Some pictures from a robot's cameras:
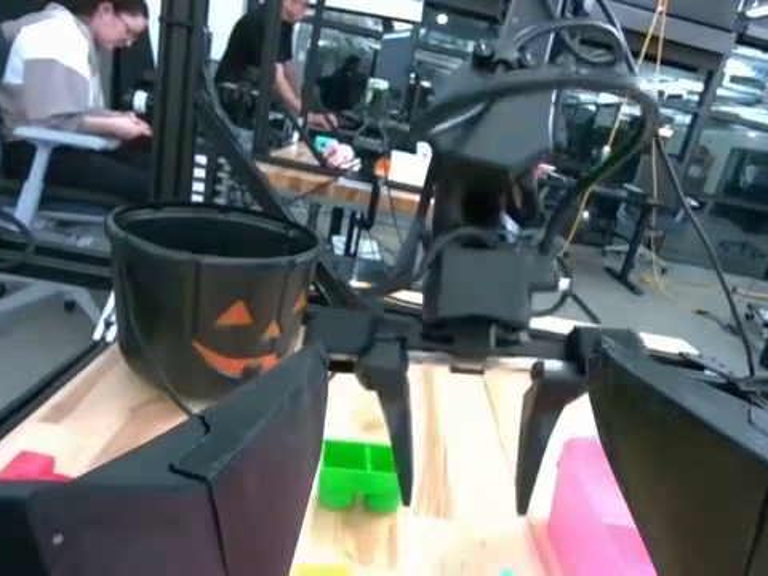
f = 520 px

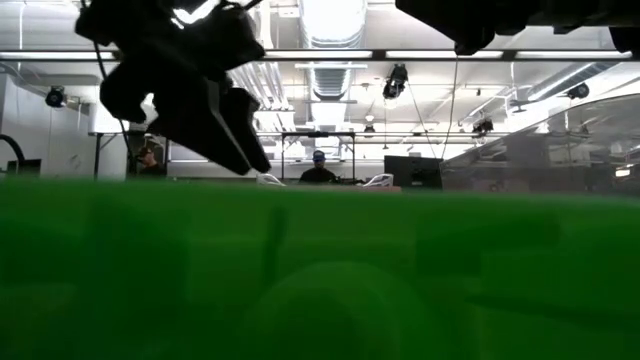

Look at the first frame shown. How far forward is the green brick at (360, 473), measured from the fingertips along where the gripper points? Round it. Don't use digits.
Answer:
eighteen centimetres
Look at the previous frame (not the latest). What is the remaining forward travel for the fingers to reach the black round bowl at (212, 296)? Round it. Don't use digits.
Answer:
twenty-five centimetres
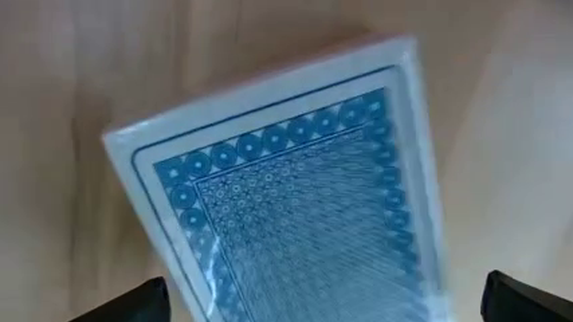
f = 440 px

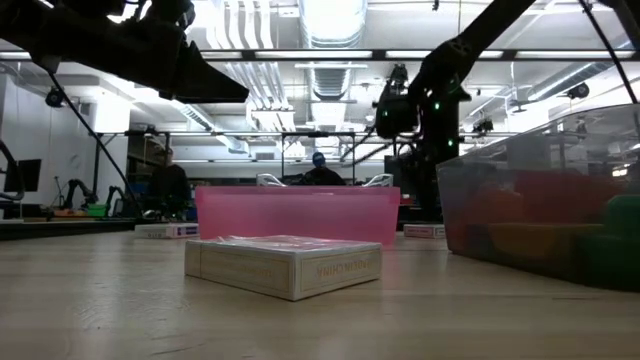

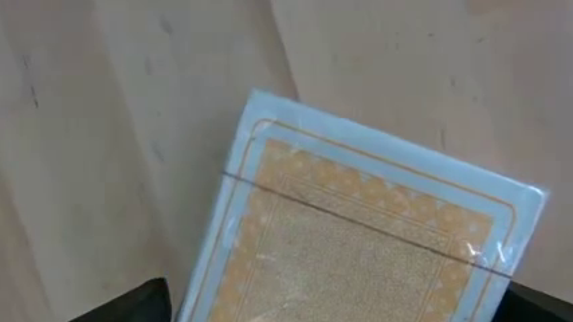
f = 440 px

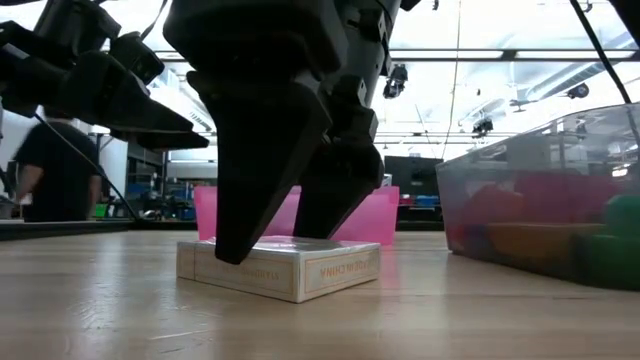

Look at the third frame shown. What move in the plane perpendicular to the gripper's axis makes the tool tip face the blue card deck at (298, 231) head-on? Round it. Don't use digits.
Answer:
left: one centimetre, up: two centimetres
